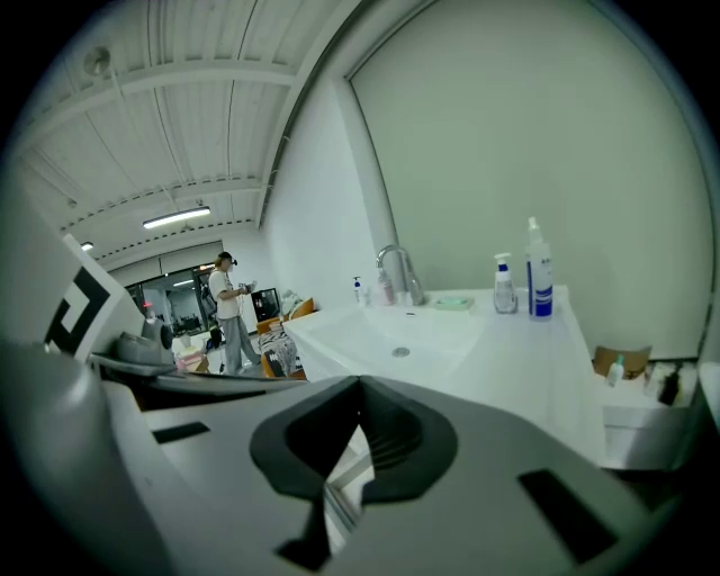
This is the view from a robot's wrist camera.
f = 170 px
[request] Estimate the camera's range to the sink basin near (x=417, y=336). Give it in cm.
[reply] 59.6
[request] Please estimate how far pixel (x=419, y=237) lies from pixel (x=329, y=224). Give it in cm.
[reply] 68.0
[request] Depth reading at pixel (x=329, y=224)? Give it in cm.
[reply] 120.1
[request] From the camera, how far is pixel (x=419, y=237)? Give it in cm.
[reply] 85.2
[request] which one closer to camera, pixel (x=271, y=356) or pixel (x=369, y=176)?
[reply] pixel (x=369, y=176)
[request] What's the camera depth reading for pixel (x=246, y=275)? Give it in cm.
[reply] 368.4
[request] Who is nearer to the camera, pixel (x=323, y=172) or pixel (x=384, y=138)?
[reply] pixel (x=384, y=138)
